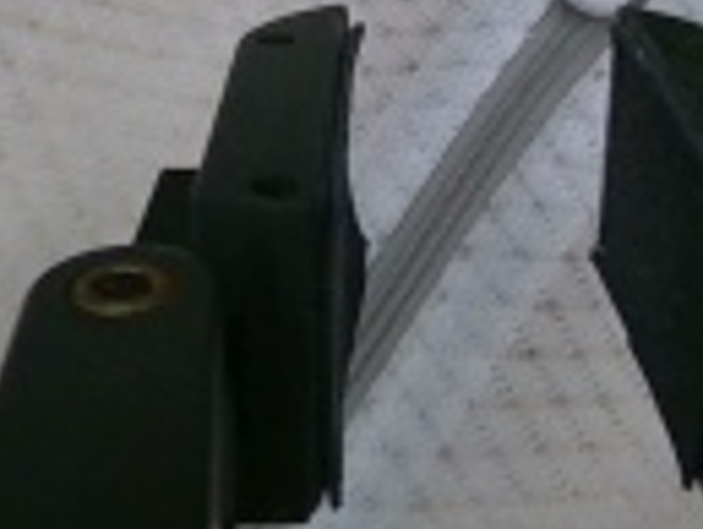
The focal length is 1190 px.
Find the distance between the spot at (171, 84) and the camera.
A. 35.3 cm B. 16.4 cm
B
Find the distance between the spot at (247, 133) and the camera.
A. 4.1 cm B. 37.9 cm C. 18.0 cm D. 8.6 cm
D
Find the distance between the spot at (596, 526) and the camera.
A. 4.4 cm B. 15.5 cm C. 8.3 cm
B
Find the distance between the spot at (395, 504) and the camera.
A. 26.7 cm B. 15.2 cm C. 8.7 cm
B
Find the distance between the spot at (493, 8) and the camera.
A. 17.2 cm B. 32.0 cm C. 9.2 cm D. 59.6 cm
A
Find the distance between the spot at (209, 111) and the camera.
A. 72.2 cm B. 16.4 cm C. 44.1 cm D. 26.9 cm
B
